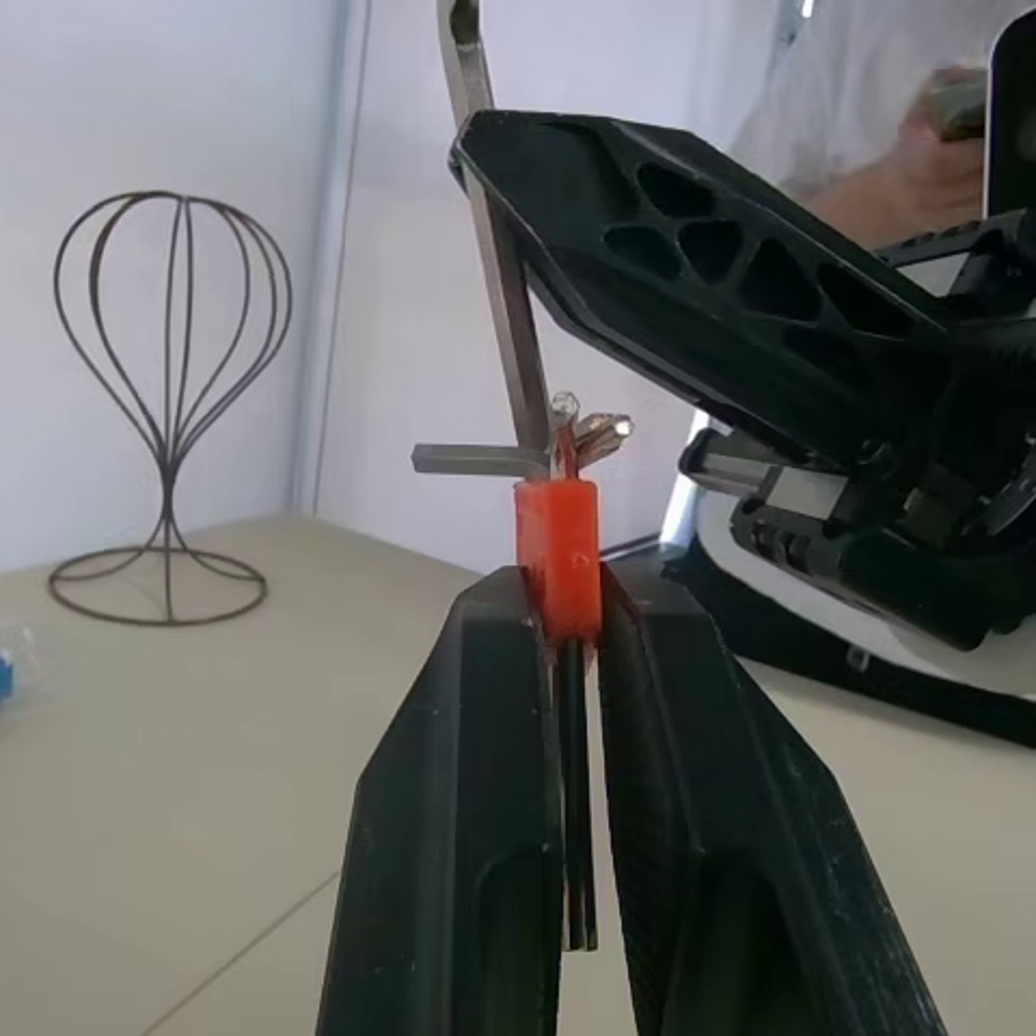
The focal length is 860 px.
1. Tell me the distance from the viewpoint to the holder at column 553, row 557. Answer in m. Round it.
~0.09 meters.
